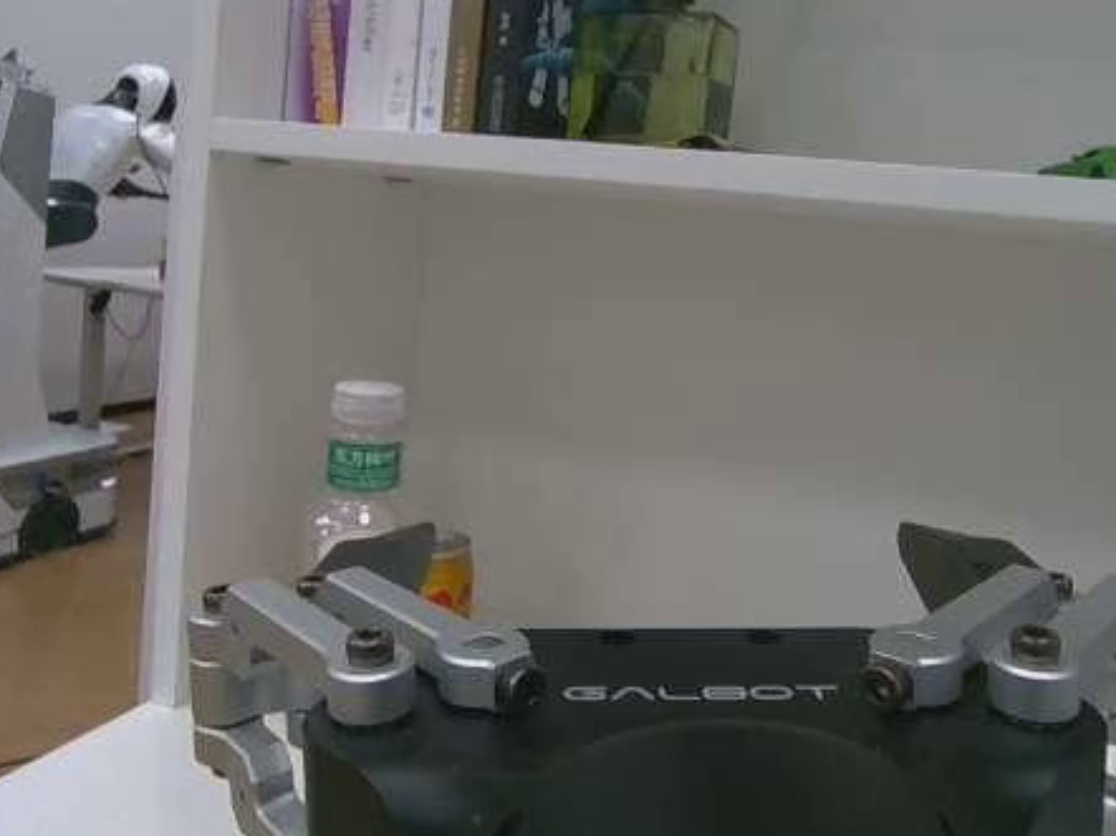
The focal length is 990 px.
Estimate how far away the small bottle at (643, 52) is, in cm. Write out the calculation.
Real span ≈ 9.3 cm
Endpoints: (576, 47), (735, 59)
Span in the image = sqrt((735 - 576)^2 + (59 - 47)^2) = 159 px
Distance from the camera = focal length * real span / span in the image = 990 * 9.3 / 159 = 57.9 cm
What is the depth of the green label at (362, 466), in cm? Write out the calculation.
Real span ≈ 3.8 cm
Endpoints: (329, 465), (400, 468)
Span in the image = sqrt((400 - 329)^2 + (468 - 465)^2) = 71 px
Distance from the camera = focal length * real span / span in the image = 990 * 3.8 / 71 = 53.0 cm
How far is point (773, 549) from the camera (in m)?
0.683
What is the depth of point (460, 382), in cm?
75.9
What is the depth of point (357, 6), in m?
0.574
